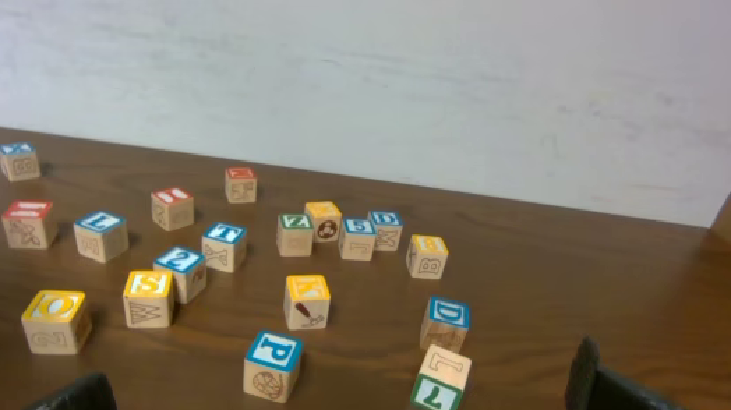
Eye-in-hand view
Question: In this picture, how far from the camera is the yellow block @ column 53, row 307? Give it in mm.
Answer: 289 mm.

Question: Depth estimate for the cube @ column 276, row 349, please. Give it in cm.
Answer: 28.7 cm.

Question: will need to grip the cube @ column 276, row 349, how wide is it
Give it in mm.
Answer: 32 mm.

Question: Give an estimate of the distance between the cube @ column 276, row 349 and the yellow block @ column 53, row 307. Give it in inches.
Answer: 5.8 in.

